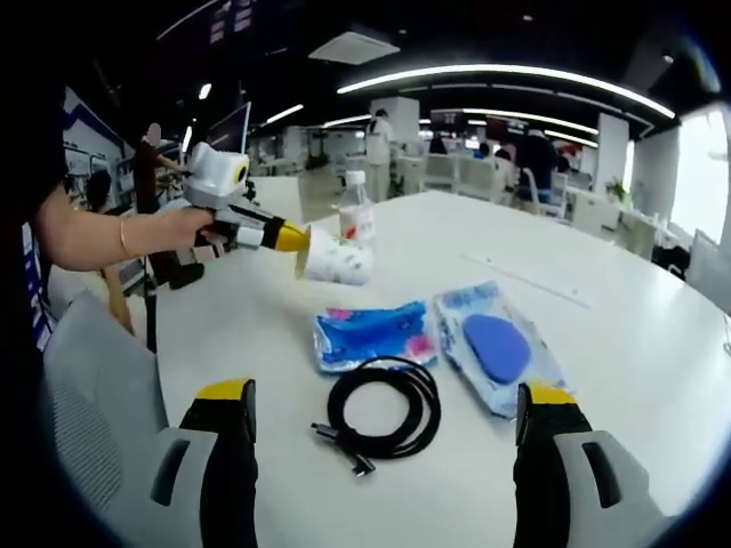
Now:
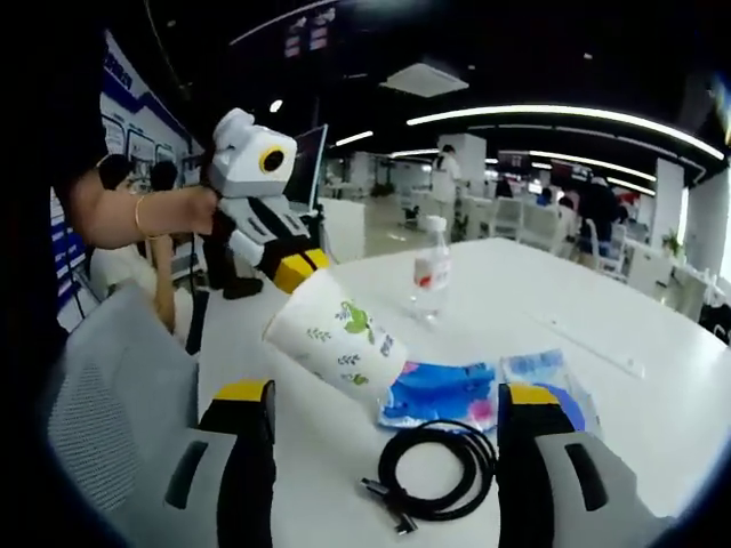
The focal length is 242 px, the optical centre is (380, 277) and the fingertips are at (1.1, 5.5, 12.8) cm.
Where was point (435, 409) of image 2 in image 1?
[373, 348]
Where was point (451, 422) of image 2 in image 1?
[390, 359]
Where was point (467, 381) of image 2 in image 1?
[400, 318]
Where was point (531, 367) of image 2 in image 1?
[466, 300]
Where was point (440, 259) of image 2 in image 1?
[362, 210]
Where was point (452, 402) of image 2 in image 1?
[389, 340]
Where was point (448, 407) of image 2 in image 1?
[385, 345]
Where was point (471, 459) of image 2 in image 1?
[415, 393]
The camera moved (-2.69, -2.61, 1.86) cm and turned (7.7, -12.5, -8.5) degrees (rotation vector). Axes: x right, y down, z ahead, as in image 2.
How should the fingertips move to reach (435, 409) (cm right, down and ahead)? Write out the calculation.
Same point in image 1: (373, 348)
Lens distortion: too large to triangulate
Estimated depth ≈ 22.9 cm
Right of the camera ≈ 5.9 cm
Down from the camera ≈ 14.2 cm
Offset = (right, down, depth) - fingertips = (5.9, 14.2, 22.9) - (1.1, 5.5, 12.8) = (4.8, 8.7, 10.1) cm
Between the fingers? no
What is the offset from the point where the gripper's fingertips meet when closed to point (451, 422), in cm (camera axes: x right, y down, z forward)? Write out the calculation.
Same point in image 1: (390, 359)
Lens distortion: too large to triangulate
Estimated depth ≈ 19.7 cm
Right of the camera ≈ 6.9 cm
Down from the camera ≈ 14.1 cm
Offset = (right, down, depth) - fingertips = (6.9, 14.1, 19.7) - (1.1, 5.5, 12.8) = (5.8, 8.6, 6.9) cm
Between the fingers? no
